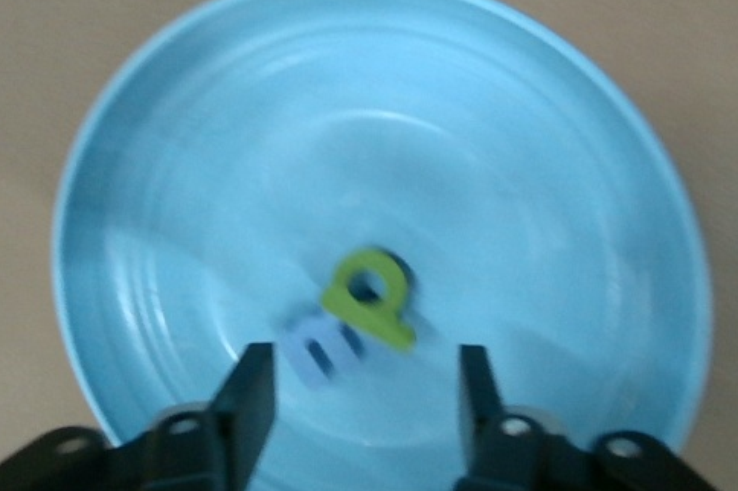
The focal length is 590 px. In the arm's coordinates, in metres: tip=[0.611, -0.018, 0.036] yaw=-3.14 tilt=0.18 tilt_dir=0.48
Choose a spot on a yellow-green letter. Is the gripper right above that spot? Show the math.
Yellow-green letter: pixel (371, 298)
Spot straight below the gripper: (387, 339)
Error right in the picture ≈ -0.005 m
Error up in the picture ≈ 0.015 m
Picture right, in the arm's axes = (cos(yaw), sin(yaw)) = (cos(-3.14), sin(-3.14)) = (-1.000, -0.002)
Picture up, in the arm's axes = (-sin(yaw), cos(yaw)) = (0.002, -1.000)
Move = error right × picture right + error up × picture up = -0.005 × (-1.000, -0.002) + 0.015 × (0.002, -1.000) = (0.005, -0.015) m
Target = tip + move = (0.611, -0.018) + (0.005, -0.015) = (0.616, -0.033) m
Length of the move = √(0.005² + (-0.015)²) = 0.016 m
Lined up (within 0.02 m)? 0.016 < 0.02, so yes
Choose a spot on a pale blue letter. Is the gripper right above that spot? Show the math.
Pale blue letter: pixel (316, 351)
Spot straight below the gripper: (387, 339)
Error right in the picture ≈ -0.025 m
Error up in the picture ≈ -0.006 m
Picture right, in the arm's axes = (cos(yaw), sin(yaw)) = (cos(-3.14), sin(-3.14)) = (-1.000, -0.002)
Picture up, in the arm's axes = (-sin(yaw), cos(yaw)) = (0.002, -1.000)
Move = error right × picture right + error up × picture up = -0.025 × (-1.000, -0.002) + (-0.006) × (0.002, -1.000) = (0.025, 0.006) m
Target = tip + move = (0.611, -0.018) + (0.025, 0.006) = (0.636, -0.012) m
Length of the move = √(0.025² + 0.006²) = 0.026 m
Lined up (within 0.02 m)? 0.026 ≥ 0.02, so no
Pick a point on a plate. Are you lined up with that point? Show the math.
Plate: pixel (520, 168)
Spot straight below the gripper: (387, 339)
Error right in the picture ≈ 0.042 m
Error up in the picture ≈ 0.060 m
Picture right, in the arm's axes = (cos(yaw), sin(yaw)) = (cos(-3.14), sin(-3.14)) = (-1.000, -0.002)
Picture up, in the arm's axes = (-sin(yaw), cos(yaw)) = (0.002, -1.000)
Move = error right × picture right + error up × picture up = 0.042 × (-1.000, -0.002) + 0.060 × (0.002, -1.000) = (-0.042, -0.060) m
Target = tip + move = (0.611, -0.018) + (-0.042, -0.060) = (0.569, -0.078) m
Length of the move = √((-0.042)² + (-0.060)²) = 0.073 m
Lined up (within 0.02 m)? 0.073 ≥ 0.02, so no
